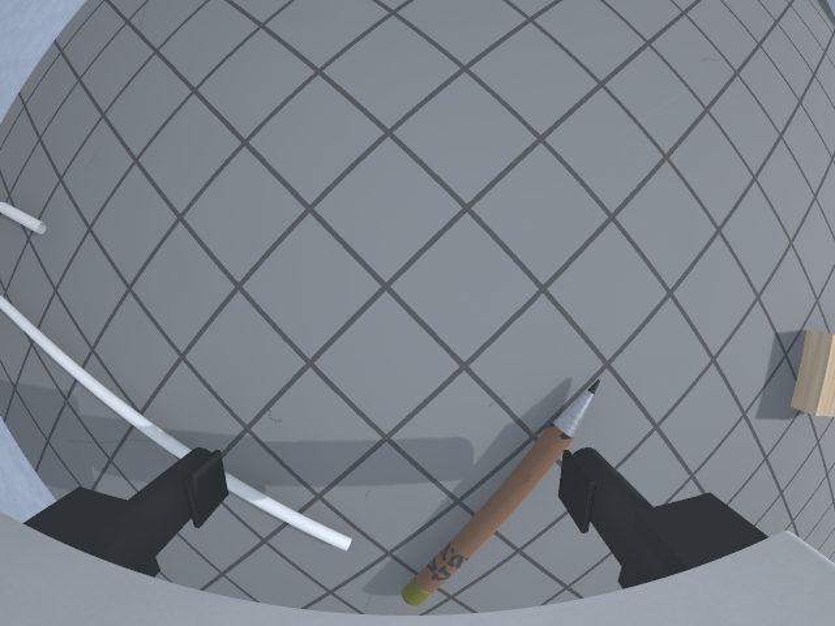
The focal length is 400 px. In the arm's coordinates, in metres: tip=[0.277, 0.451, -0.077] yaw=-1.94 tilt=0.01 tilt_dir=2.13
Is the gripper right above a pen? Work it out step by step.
Pen: pixel (500, 502)
Going straight down, the gripper lands at: (392, 454)
Error right in the image ~ 0.036 m
Error up in the image ~ -0.016 m
Image right, in the arm's axes = (cos(yaw), sin(yaw)) = (cos(-1.94), sin(-1.94)) = (-0.361, -0.933)
Image up, in the arm's axes = (-sin(yaw), cos(yaw)) = (0.933, -0.361)
Move = error right * image right + error up * image up = 0.036 * (-0.361, -0.933) + (-0.016) * (0.933, -0.361) = (-0.028, -0.028) m
Goal = tip + move = (0.277, 0.451) + (-0.028, -0.028) = (0.249, 0.423) m
Length of the move = sqrt((-0.028)**2 + (-0.028)**2) = 0.040 m
Lined up (within 0.02 m)? 0.040 >= 0.02, so no
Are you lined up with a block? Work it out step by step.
Block: pixel (816, 376)
Going straight down, the gripper lands at: (392, 454)
Error right in the image ~ 0.187 m
Error up in the image ~ 0.016 m
Image right, in the arm's axes = (cos(yaw), sin(yaw)) = (cos(-1.94), sin(-1.94)) = (-0.361, -0.933)
Image up, in the arm's axes = (-sin(yaw), cos(yaw)) = (0.933, -0.361)
Move = error right * image right + error up * image up = 0.187 * (-0.361, -0.933) + 0.016 * (0.933, -0.361) = (-0.053, -0.180) m
Goal = tip + move = (0.277, 0.451) + (-0.053, -0.180) = (0.224, 0.271) m
Length of the move = sqrt((-0.053)**2 + (-0.180)**2) = 0.188 m
Lined up (within 0.02 m)? 0.188 >= 0.02, so no
